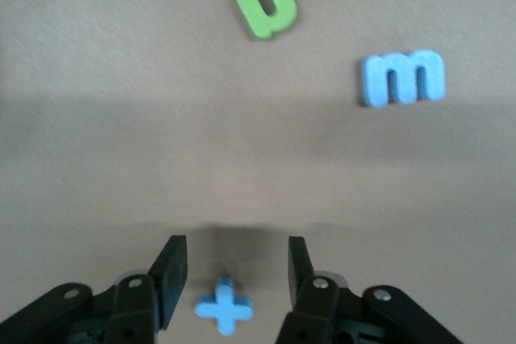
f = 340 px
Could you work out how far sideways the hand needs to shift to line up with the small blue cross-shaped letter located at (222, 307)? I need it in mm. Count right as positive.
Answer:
-8
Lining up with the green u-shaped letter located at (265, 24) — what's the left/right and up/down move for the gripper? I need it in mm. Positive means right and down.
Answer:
(+14, -115)
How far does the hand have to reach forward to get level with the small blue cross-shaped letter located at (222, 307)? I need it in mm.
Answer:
8
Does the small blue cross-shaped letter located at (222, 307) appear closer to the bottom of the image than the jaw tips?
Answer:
yes
